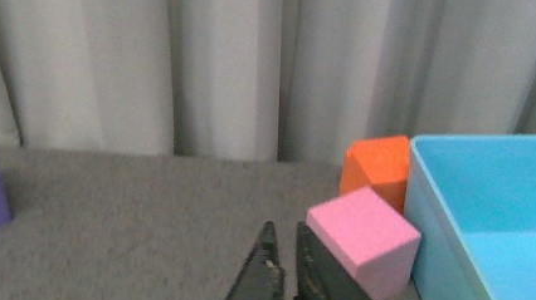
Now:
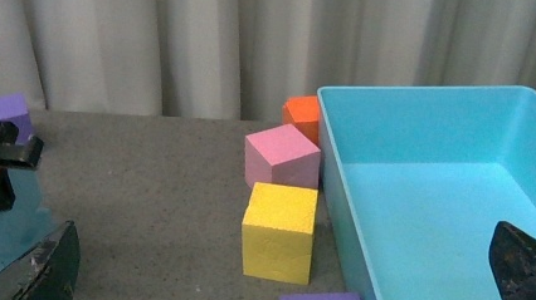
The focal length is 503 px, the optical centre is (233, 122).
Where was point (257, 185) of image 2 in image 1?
out of view
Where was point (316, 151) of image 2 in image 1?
[415, 235]
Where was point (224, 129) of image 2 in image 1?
[260, 177]
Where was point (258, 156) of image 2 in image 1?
[332, 244]
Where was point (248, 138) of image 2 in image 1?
[312, 213]
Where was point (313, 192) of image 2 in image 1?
out of view
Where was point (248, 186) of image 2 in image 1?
hidden
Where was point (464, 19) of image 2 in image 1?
out of view
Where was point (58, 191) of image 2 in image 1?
[37, 285]
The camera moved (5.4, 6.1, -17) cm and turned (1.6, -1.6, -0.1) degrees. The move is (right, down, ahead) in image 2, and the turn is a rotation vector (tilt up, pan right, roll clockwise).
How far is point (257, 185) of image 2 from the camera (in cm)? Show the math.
Same point in image 1: out of view, so can't triangulate
Depth by eye: about 46.7 cm
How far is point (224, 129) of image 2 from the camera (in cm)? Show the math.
Same point in image 1: (260, 177)
Lens distortion: small
With the camera's turn undone = (260, 177) rotated by (-1.6, 1.6, 0.1) degrees = (274, 191)
Parallax in y = 191 - 129 = 62 px
Pixels from centre = 191 - 122 = 69 px
Depth = (focal length * move down - pixels from centre * move ahead) / parallax = (503 * 6.1 - 69 * (-17)) / 62 = (3068.3 - (-1173)) / 62 = 4241.3 / 62 = 68.4 cm
